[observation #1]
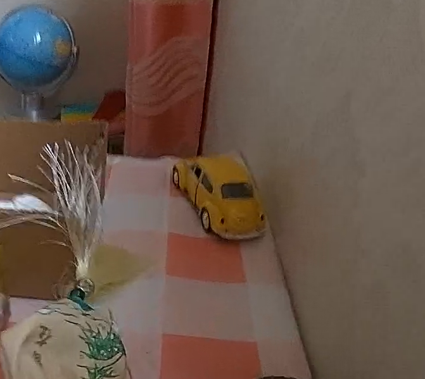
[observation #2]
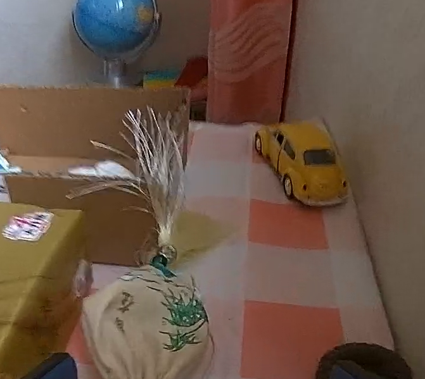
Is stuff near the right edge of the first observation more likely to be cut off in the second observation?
yes
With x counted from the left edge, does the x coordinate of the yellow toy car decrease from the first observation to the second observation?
no
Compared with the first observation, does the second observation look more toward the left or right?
left
